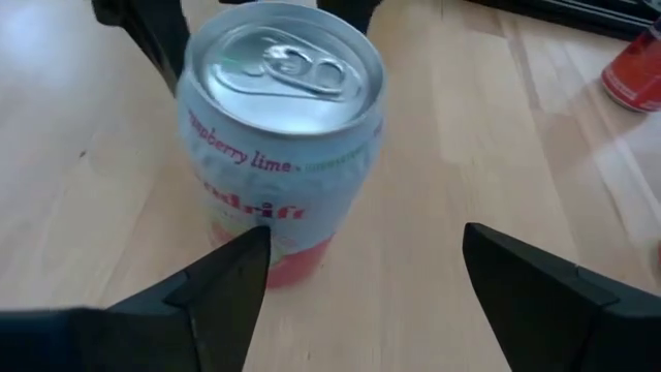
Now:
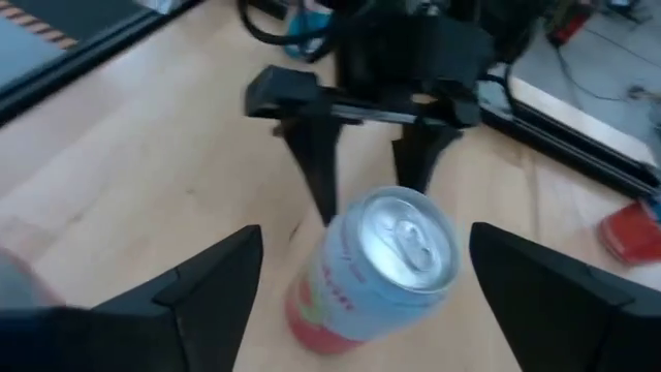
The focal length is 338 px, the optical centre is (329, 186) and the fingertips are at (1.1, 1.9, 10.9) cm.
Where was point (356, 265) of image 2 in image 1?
[261, 155]
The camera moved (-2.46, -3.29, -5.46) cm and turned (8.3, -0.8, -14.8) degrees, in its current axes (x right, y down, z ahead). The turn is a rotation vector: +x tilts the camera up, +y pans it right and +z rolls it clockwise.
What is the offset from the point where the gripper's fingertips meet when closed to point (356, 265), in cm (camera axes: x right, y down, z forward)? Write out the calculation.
Same point in image 1: (261, 155)
Lens distortion: small
Without the rotation = (261, 155) rotated by (-8.3, 0.8, 14.8) degrees = (270, 188)
Shift in x = 270 - 356 = -86 px
Pixels from centre = 270 - 329 = -59 px
Depth = (focal length · move right - pixels from centre · move ahead) / shift = (338 · (-2.46) - (-59) · (-5.46)) / (-86) = (-831.48 - 322.14) / (-86) = -1153.62 / (-86) = 13.4 cm
Right of the camera = (x - centre x) · depth / focal length = (356 - 329) · 13.4 / 338 = 1.1 cm
Down from the camera = (y - centre y) · depth / focal length = (265 - 186) · 13.4 / 338 = 3.1 cm
Offset = (right, down, depth) - fingertips = (1.1, 3.1, 13.4) - (1.1, 1.9, 10.9) = (0.0, 1.2, 2.5) cm
Would the fingertips close on that exact spot? no
